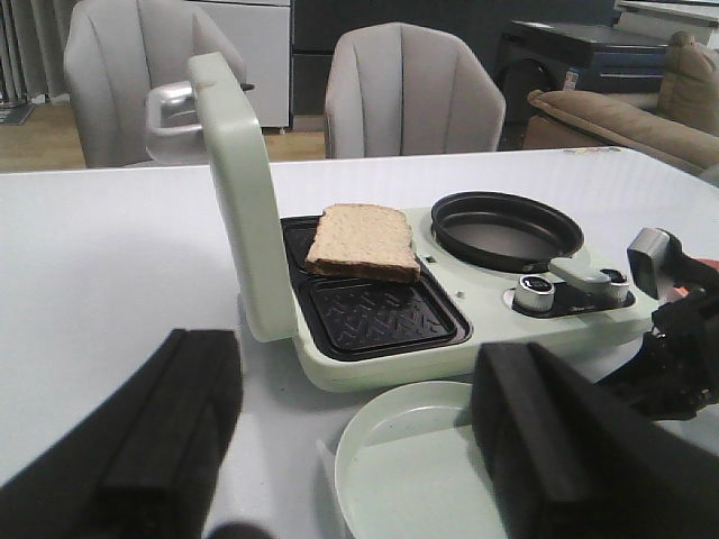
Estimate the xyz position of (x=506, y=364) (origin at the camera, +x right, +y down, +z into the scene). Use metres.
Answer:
(0.026, 0.021, 0.098)

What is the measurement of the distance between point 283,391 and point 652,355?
0.930 feet

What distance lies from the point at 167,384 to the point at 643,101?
2.315 meters

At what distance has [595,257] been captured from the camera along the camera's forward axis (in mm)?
597

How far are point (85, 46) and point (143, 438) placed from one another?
162.3cm

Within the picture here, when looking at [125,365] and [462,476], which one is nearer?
[462,476]

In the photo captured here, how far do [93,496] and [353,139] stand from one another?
4.449 feet

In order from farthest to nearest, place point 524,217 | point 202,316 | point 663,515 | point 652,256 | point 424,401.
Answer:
point 524,217 > point 202,316 > point 424,401 > point 652,256 > point 663,515

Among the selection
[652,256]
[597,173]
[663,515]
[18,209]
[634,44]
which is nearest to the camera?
[663,515]

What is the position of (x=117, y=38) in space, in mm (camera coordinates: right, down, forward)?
(-668, -566, 1528)

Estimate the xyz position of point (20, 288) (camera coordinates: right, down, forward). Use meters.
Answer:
(-0.349, 0.045, 0.572)

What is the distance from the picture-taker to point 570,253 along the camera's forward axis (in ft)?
1.845

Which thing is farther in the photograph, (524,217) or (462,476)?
(524,217)

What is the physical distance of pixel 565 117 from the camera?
1.814 m

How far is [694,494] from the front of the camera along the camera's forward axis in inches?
2.38

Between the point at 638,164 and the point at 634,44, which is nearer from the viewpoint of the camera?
the point at 638,164

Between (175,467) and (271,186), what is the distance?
0.257 metres

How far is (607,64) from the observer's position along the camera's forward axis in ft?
6.748

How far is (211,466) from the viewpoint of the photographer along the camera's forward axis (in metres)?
0.090

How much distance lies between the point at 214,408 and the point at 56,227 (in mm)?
695

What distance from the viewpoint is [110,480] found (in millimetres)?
69

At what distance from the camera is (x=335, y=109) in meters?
1.321

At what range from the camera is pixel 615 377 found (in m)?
0.404
